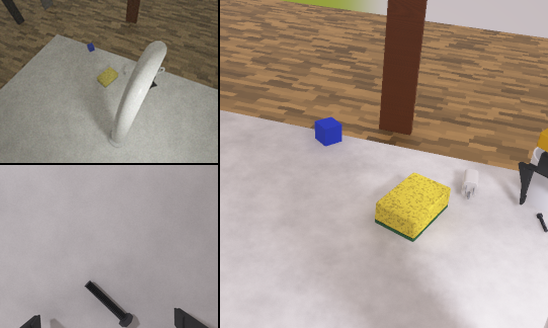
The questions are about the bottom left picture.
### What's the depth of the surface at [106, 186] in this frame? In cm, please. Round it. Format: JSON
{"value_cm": 15}

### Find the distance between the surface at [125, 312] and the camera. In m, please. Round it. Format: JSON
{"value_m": 0.16}

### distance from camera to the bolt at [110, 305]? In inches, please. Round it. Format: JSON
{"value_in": 6}

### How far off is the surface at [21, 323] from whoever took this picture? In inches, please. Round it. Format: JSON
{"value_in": 6}

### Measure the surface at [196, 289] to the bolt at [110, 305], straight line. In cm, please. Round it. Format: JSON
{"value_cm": 6}

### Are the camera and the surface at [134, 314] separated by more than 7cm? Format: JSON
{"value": true}

